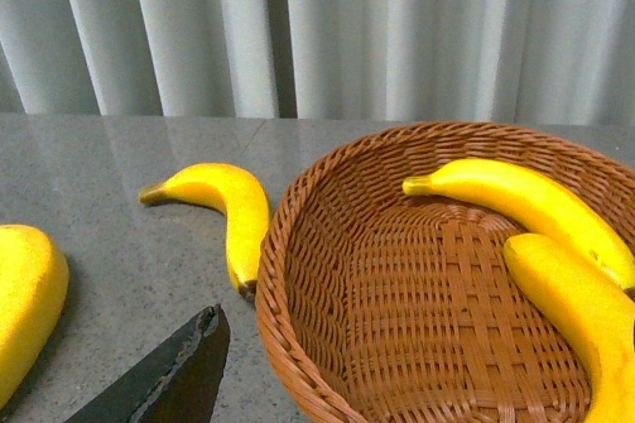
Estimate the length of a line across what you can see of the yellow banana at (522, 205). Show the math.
Real size ≈ 15.7 cm
Endpoints: (439, 169), (630, 252)
Apparent size = √((630 - 439)² + (252 - 169)²) = 208 px
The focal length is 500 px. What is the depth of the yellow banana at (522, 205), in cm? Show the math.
Depth = focal length × real size / apparent size = 500 × 15.7 / 208 = 37.7 cm
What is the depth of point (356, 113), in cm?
67.9
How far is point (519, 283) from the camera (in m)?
0.324
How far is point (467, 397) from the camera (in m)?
0.258
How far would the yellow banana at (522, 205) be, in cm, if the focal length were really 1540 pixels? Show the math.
Depth = focal length × real size / apparent size = 1540 × 15.7 / 208 = 116.2 cm
